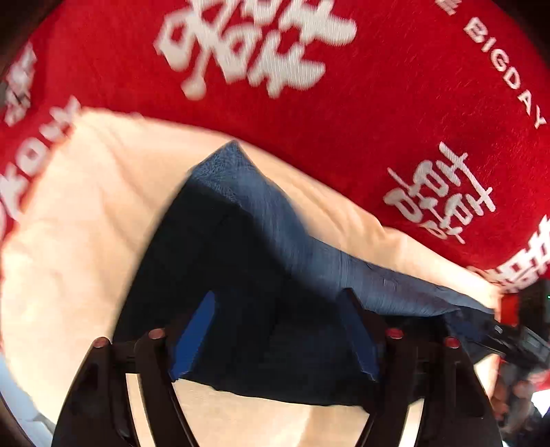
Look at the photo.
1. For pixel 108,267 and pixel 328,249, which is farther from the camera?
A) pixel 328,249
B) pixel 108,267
A) pixel 328,249
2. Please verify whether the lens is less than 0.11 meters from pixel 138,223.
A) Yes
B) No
B) No
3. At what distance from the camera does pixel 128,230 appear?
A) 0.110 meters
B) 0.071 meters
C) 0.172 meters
C) 0.172 meters
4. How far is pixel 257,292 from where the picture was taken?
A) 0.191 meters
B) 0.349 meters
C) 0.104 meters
A) 0.191 meters
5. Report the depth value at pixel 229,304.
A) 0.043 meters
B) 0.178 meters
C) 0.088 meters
B) 0.178 meters
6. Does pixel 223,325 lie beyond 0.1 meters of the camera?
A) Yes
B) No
A) Yes
